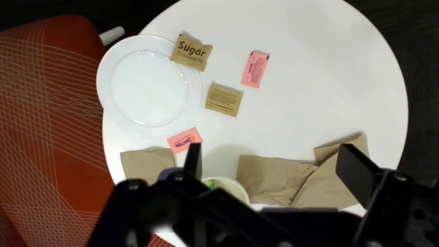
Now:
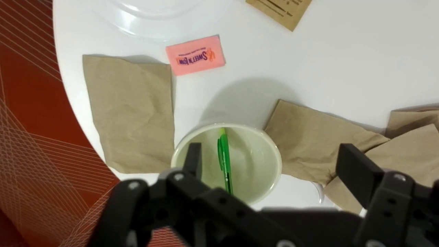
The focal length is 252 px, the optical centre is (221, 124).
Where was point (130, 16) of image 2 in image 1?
[145, 128]
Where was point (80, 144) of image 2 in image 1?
hidden
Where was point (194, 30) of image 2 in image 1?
[181, 127]
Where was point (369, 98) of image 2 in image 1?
[297, 144]
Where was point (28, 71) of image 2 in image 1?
[74, 164]
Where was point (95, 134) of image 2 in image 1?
hidden
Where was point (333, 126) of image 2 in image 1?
[280, 165]
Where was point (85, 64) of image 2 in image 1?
[122, 158]
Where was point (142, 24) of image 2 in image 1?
[151, 130]
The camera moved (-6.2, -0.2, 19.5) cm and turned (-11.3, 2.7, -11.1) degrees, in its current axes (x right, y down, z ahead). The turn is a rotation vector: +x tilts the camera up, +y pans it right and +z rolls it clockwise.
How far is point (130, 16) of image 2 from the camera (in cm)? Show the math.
Match in image 1: (145, 128)
Lens distortion: small
With the camera's turn undone = (145, 128) rotated by (11.3, -2.7, 11.1) degrees = (136, 61)
Disparity in y = 61 - 16 = 45 px
Pixels from centre = 61 - 124 = -63 px
Depth = (focal length * move down - pixels from centre * move ahead) / disparity = (252 * (-0.2) - (-63) * 19.5) / 45 = (-50.4 - (-1228.5)) / 45 = 1178.1 / 45 = 26.2 cm
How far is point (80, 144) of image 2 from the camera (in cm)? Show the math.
Match in image 1: hidden, so can't triangulate
Estimated depth: about 67.2 cm
